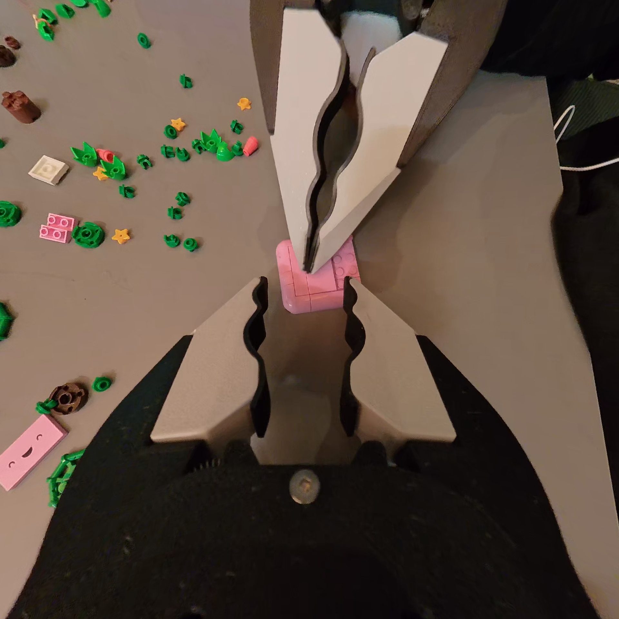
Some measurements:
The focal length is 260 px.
The brown cylinder seen at column 22, row 107 to the pink face tile seen at column 28, row 452, how far?
Answer:
216 mm
Please report the distance between the lens and the pink face tile seen at column 28, row 452.
Answer:
129 mm
From the camera, how far is the brown cylinder seen at column 22, row 107?
Answer:
172 mm
Please tell me the depth of the white tile seen at column 48, row 170 as seen from the camera.
Answer:
169 mm
Give the depth of the pink lego block seen at column 315, row 294 relative to the camera.
Answer:
150 mm
Compute the depth of point column 171, row 323 in camera coordinates.
Answer:
151 mm
What distance is point column 583, row 458 from the camera at?
Answer:
142 mm
What distance is there between the white tile seen at column 48, row 170 and point column 543, row 397?
Answer:
336 mm
